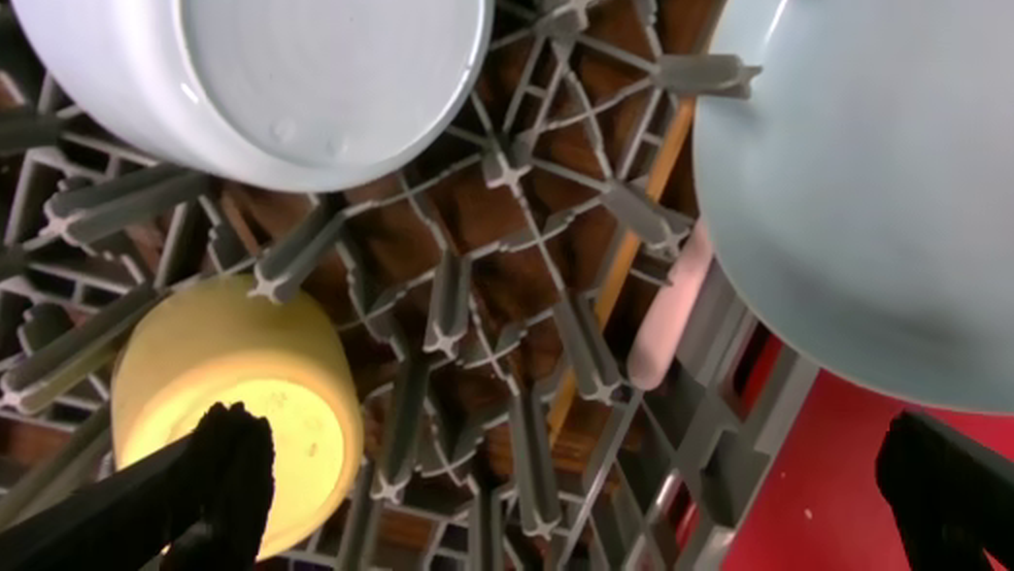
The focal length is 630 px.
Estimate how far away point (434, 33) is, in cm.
17.6
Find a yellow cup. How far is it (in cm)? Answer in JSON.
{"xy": [226, 348], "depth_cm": 16.2}
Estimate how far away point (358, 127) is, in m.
0.17
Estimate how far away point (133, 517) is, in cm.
6.7
